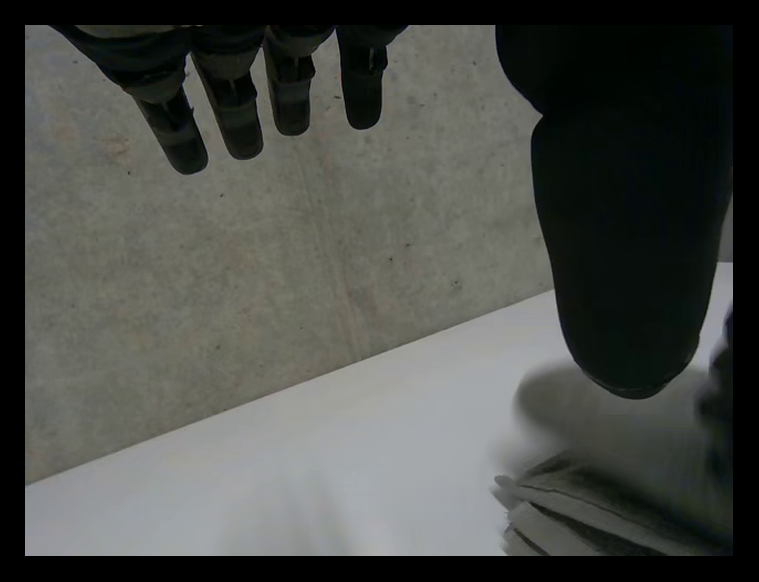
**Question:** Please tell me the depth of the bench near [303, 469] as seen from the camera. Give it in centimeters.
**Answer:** 46.1

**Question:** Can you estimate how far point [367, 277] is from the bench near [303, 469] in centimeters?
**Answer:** 35.4

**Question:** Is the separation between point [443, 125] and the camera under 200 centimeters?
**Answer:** Yes.

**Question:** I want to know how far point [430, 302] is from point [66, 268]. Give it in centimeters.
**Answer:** 55.5

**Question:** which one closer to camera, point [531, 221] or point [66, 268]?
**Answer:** point [66, 268]

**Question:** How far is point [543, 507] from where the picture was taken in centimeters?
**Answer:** 33.5

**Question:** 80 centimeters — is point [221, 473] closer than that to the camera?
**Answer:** Yes.

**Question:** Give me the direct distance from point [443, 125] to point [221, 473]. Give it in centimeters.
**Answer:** 63.4

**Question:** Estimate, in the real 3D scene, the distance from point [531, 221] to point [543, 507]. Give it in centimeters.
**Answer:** 61.4

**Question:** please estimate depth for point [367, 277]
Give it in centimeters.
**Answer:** 73.6

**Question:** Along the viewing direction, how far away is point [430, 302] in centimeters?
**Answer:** 78.2

